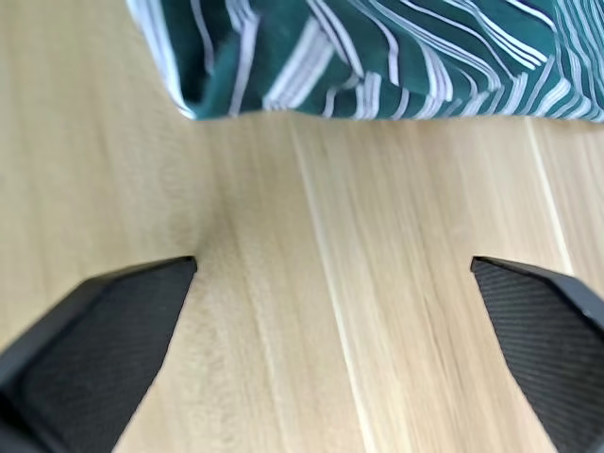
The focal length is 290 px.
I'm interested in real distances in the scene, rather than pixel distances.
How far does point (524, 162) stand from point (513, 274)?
17.5cm

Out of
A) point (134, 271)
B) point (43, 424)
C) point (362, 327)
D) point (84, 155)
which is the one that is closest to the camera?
point (43, 424)

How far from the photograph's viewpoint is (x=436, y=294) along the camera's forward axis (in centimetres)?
16.0

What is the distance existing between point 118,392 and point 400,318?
0.404 ft

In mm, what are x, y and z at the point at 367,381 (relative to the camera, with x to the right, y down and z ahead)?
(29, 67, 136)

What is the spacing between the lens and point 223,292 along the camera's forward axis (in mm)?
113

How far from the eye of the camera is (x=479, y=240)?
17.8cm

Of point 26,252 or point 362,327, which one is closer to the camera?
point 26,252

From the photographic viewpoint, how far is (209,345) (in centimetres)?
10.9

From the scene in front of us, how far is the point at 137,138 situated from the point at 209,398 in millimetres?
101

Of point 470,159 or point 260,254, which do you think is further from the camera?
point 470,159

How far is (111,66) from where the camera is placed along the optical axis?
0.106 meters

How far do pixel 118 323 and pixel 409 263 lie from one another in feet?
0.437

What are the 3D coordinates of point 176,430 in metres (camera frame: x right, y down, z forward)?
(-0.046, 0.068, 0.102)

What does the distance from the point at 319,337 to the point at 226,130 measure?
0.098 metres

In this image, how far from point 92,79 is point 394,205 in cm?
14.1

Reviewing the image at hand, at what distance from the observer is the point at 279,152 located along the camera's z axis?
13.0 cm

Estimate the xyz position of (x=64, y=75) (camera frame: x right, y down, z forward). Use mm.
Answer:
(-85, -58, 100)

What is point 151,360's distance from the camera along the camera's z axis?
7.8 centimetres

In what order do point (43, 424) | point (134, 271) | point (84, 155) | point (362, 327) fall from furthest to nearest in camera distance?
point (362, 327) → point (84, 155) → point (134, 271) → point (43, 424)

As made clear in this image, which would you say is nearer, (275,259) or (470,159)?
(275,259)

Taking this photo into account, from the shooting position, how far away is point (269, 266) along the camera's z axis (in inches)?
4.80

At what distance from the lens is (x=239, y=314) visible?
115 mm
